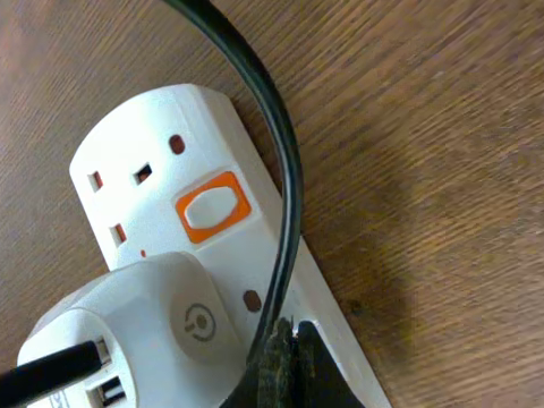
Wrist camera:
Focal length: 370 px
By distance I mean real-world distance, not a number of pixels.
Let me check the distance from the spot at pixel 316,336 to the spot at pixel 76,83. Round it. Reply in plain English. It's about 19cm.
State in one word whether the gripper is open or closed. closed
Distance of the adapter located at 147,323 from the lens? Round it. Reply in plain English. About 10cm from the camera.
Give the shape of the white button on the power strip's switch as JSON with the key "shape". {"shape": "oval"}
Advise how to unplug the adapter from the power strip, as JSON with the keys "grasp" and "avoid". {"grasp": "hold the sides of the adapter's body and pull it straight away from the socket face", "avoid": "pulling on the black cable or touching the socket openings"}
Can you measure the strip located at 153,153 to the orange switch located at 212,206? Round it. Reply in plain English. Approximately 3cm.
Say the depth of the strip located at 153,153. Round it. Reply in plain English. Close to 13cm.
